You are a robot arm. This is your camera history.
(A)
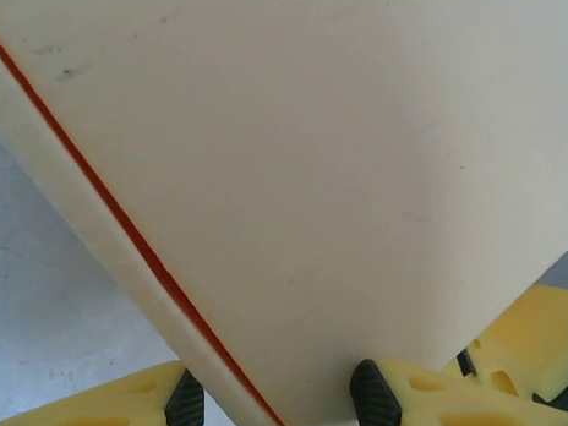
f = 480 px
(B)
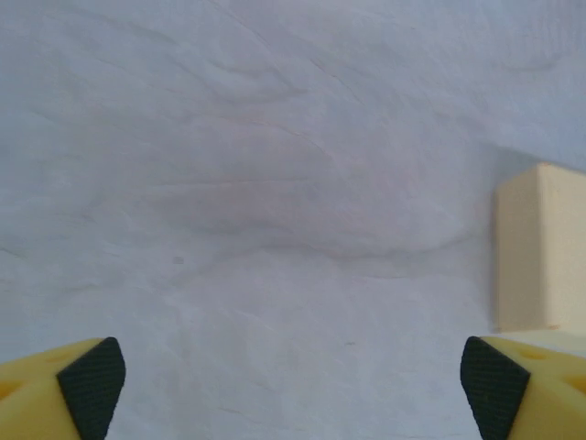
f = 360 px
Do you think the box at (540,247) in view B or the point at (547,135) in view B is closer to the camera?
The box at (540,247) in view B
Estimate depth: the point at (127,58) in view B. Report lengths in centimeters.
Approximately 24.4cm
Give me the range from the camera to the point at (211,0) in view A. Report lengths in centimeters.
Approximately 8.3cm
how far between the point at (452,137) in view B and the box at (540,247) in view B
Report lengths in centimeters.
Approximately 10.2cm
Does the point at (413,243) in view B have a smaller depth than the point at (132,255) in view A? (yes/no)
No
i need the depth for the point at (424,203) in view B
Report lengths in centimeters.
Approximately 24.9cm
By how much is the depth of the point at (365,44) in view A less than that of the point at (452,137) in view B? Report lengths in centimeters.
17.7cm
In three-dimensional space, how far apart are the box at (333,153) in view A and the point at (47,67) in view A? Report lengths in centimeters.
Approximately 5.1cm
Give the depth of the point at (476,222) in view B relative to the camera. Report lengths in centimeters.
Approximately 25.1cm
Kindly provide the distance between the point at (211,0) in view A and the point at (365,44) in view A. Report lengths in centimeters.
Approximately 3.1cm
